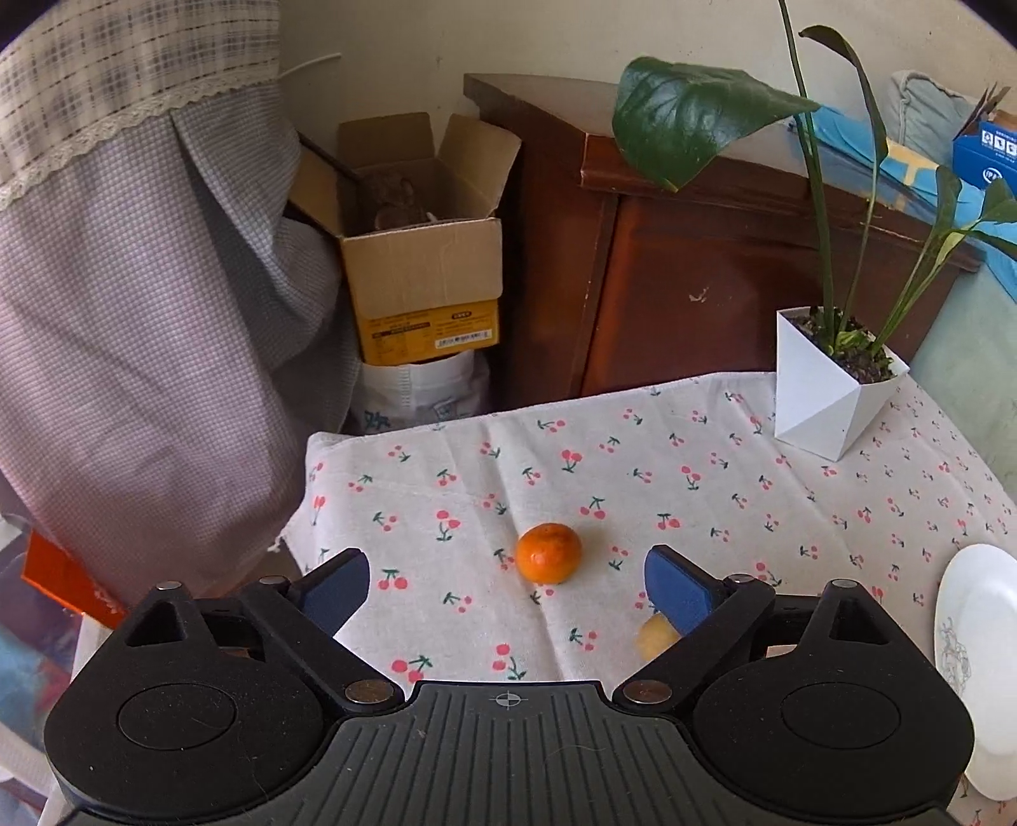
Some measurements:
Side to side, the width of the orange at (x=548, y=551) is about 3.1 cm.
Out of the orange at (x=548, y=551) and the cardboard box at (x=425, y=288), the one further from the camera is the cardboard box.
The white bag has a depth from the camera of 43.9 cm.
